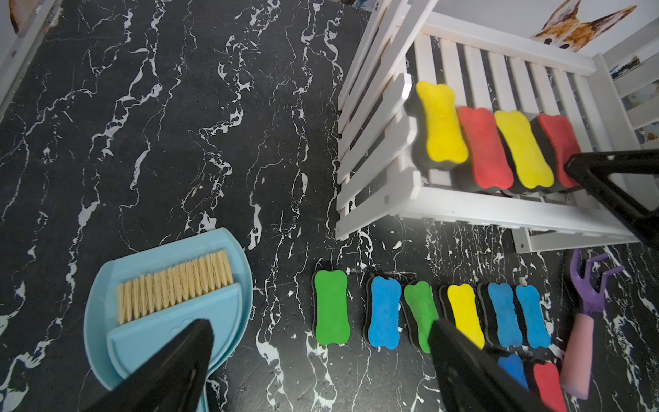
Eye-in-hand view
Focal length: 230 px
[INFO] the brush at (149, 294) vs the separate yellow eraser at (444, 146) nearer: the separate yellow eraser
[INFO] gripper opening for the brush at (149, 294): 3.7 centimeters
[INFO] the brush at (149, 294) ↔ the separate yellow eraser at (444, 146) distance: 30.1 centimeters
